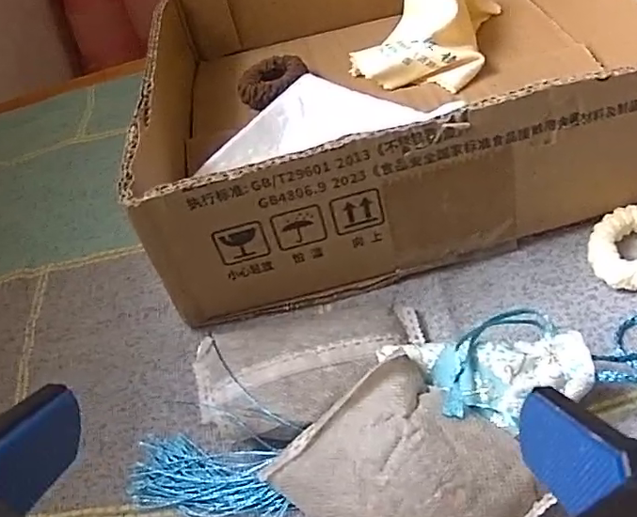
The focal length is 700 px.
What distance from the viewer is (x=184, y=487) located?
0.25 m

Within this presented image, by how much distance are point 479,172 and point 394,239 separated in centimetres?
4.6

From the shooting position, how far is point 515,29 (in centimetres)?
42.5

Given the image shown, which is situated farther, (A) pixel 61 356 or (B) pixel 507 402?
(A) pixel 61 356

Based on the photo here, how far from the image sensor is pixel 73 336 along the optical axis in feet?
1.07

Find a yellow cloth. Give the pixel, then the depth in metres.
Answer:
(426, 39), 0.383 metres

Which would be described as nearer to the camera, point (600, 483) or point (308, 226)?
point (600, 483)

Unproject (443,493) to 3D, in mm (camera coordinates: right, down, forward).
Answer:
(40, 75, 214)

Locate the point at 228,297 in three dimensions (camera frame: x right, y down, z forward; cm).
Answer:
(-3.9, 1.7, 30.3)

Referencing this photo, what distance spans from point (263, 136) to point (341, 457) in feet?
0.61

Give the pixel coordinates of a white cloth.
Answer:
(309, 133)

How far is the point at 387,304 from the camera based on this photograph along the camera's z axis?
302 mm

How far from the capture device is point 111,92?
50.1 cm

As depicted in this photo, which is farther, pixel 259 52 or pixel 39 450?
pixel 259 52

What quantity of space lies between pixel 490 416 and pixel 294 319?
10.1 cm

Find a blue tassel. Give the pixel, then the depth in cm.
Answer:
(205, 485), 25.2 cm

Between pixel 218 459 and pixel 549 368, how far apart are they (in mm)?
127

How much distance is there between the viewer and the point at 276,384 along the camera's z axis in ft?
0.86

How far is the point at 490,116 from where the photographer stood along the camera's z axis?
0.853ft

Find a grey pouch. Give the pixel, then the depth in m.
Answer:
(403, 471), 0.221 m

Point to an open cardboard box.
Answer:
[450,198]

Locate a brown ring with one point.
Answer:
[268,81]

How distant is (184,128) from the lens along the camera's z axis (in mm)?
401
